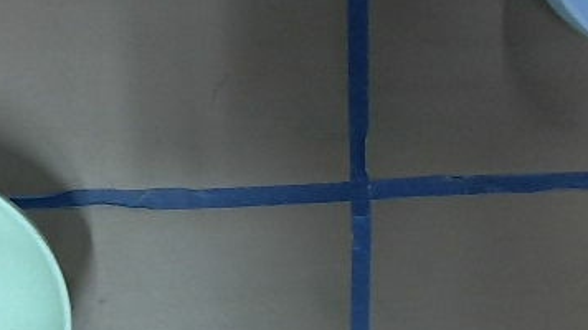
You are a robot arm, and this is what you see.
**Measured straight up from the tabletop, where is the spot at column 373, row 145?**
About 0mm.

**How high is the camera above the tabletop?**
About 377mm.

